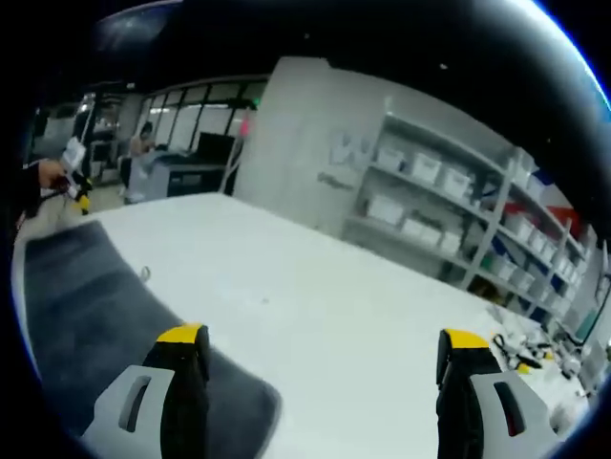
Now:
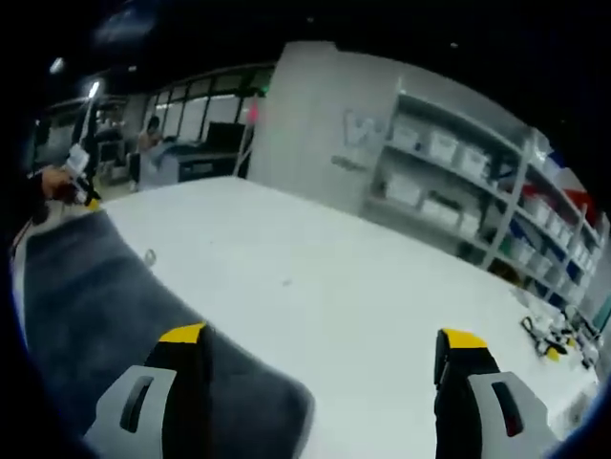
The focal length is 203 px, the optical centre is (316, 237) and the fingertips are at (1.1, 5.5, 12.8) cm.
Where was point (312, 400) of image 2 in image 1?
[282, 403]
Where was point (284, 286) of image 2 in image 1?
[262, 304]
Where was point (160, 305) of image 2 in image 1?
[155, 316]
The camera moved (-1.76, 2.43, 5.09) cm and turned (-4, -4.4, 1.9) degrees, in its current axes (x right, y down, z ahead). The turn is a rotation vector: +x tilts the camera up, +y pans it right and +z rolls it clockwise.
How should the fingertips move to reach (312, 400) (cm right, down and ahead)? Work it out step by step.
In image 1: (282, 403)
Lens distortion: too large to triangulate
Depth ≈ 17.1 cm
Right of the camera ≈ -0.4 cm
Down from the camera ≈ 17.9 cm
Offset = (right, down, depth) − fingertips = (-0.4, 17.9, 17.1) − (1.1, 5.5, 12.8) = (-1.5, 12.4, 4.3) cm
If I closed now, would that point be between the fingertips? no
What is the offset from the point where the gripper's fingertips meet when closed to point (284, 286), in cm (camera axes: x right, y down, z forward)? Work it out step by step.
In image 1: (262, 304)
Lens distortion: small
Corrected for the turn = (262, 304) rotated by (4, 4.4, -1.9) degrees = (281, 289)
Parallax in x = 281 − 284 = -3 px, too small to triangulate
Depth ≈ 35.0 cm
Right of the camera ≈ -5.8 cm
Down from the camera ≈ 8.6 cm
Offset = (right, down, depth) − fingertips = (-5.8, 8.6, 35.0) − (1.1, 5.5, 12.8) = (-6.9, 3.1, 22.2) cm
If I closed now, would that point be between the fingertips? no
